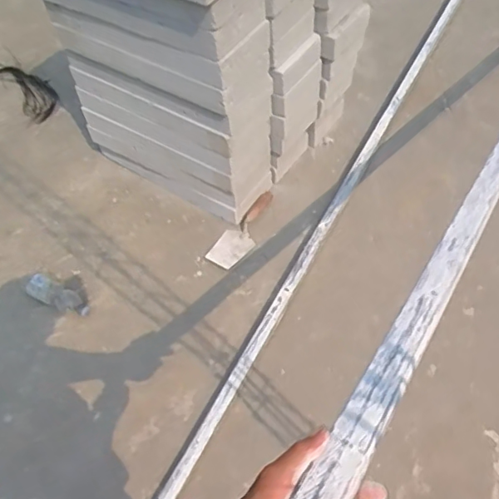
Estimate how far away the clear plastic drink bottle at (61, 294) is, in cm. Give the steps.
Endpoints: (25, 286), (87, 298)
Actual span: about 18.4 cm
Span in the image = sqrt((87 - 25)^2 + (298 - 286)^2) = 63 px
Focal length: about 530 px
Depth = focal length * actual span / span in the image = 530 * 18.4 / 63 = 154.8 cm
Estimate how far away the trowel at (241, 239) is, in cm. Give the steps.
Endpoints: (206, 259), (272, 193)
Actual span: about 29.0 cm
Span in the image = sqrt((272 - 206)^2 + (259 - 193)^2) = 93 px
Depth = focal length * actual span / span in the image = 530 * 29.0 / 93 = 165.3 cm
